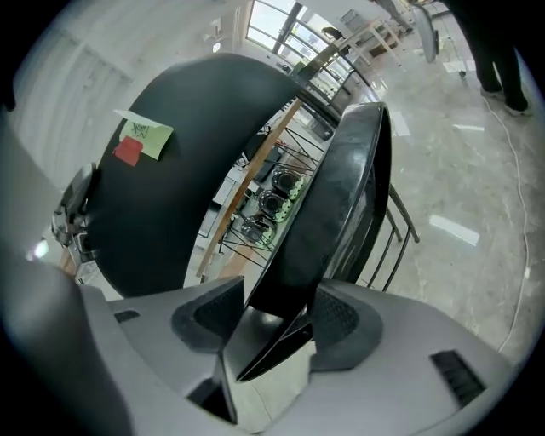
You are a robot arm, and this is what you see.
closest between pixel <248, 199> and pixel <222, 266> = pixel <222, 266>
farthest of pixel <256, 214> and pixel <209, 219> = pixel <209, 219>
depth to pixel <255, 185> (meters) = 1.93
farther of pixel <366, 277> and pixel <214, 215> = pixel <214, 215>
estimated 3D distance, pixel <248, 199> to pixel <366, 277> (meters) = 2.16
